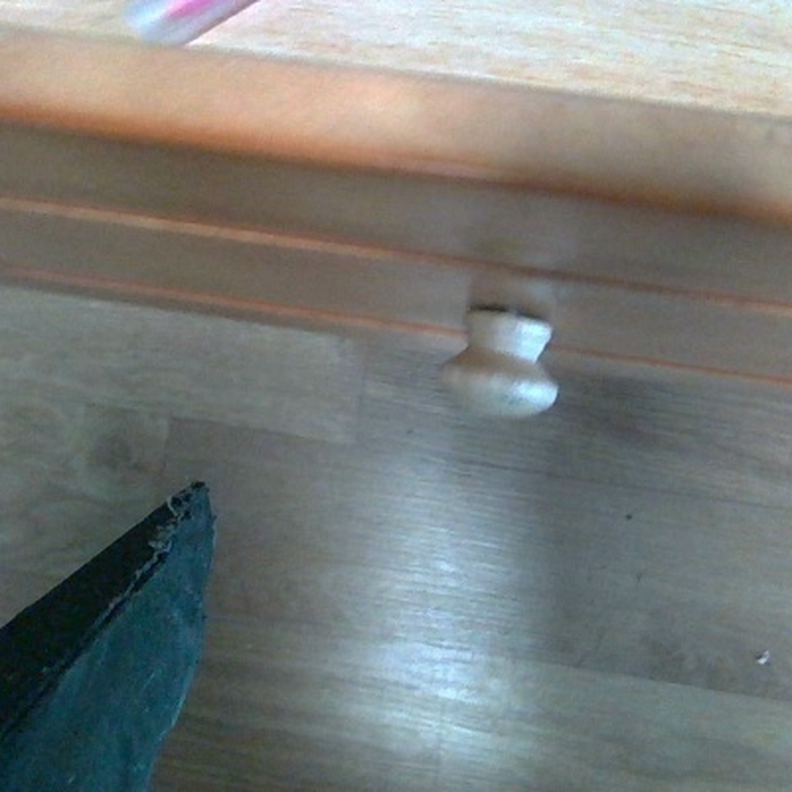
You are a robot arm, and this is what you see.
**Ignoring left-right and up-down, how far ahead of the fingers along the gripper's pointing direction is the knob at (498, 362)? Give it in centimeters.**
6.0

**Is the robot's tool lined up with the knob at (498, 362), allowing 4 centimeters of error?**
Yes

